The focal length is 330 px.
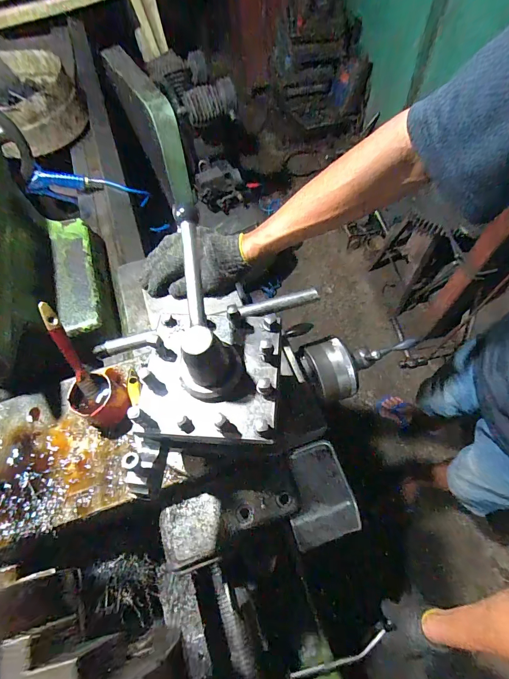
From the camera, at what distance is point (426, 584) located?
41.70 inches

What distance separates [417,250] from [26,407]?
1.323 metres

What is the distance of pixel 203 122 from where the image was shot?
1.175m

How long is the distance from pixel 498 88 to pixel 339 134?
1.895m

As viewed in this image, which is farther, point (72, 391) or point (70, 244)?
point (70, 244)

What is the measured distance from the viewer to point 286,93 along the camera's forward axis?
1.695 metres

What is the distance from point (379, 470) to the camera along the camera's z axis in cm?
123.4

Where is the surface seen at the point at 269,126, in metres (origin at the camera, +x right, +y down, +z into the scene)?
(0.075, -1.042, 1.700)

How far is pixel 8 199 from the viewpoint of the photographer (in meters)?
0.591

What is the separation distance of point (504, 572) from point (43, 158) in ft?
6.150

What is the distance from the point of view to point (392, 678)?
3.168 ft

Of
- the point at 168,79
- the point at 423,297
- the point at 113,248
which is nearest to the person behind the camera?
the point at 113,248

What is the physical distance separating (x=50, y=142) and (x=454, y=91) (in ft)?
3.382

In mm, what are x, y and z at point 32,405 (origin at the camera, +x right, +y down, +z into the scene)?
(-346, 105, 509)

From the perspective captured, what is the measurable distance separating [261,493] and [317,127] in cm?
198.2

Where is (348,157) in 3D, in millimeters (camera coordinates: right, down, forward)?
(99, -188, 358)

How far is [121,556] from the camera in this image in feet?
1.681

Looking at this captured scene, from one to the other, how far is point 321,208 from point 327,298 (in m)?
1.210

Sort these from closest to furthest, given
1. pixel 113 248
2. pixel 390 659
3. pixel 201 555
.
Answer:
pixel 201 555
pixel 113 248
pixel 390 659

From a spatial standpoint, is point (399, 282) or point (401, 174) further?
point (399, 282)

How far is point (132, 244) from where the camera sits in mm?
844

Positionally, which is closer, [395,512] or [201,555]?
[201,555]

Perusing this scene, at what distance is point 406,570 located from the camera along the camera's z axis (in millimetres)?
1089
